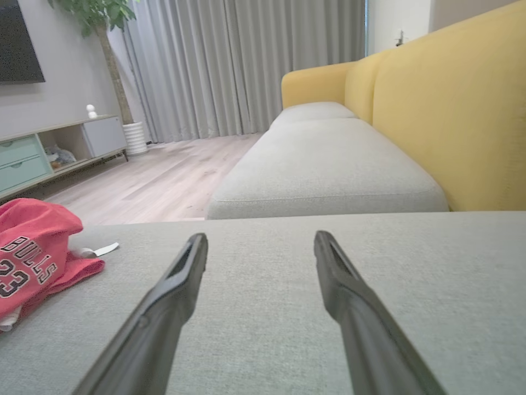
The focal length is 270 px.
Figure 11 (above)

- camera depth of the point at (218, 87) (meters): 3.56
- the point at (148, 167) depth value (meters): 2.56
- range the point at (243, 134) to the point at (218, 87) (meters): 0.66
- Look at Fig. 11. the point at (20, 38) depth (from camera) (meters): 2.12
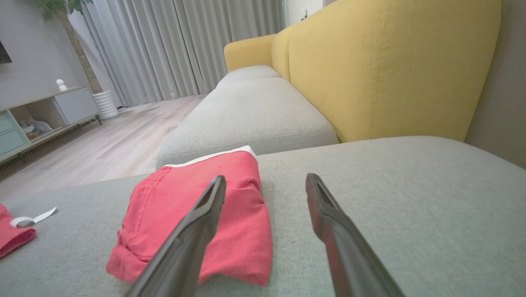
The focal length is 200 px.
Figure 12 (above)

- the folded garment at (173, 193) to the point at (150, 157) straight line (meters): 1.38
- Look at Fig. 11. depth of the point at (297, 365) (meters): 0.18
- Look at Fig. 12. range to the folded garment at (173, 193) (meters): 0.23
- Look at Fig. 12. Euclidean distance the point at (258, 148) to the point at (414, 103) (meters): 0.39
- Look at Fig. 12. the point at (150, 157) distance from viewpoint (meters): 1.42
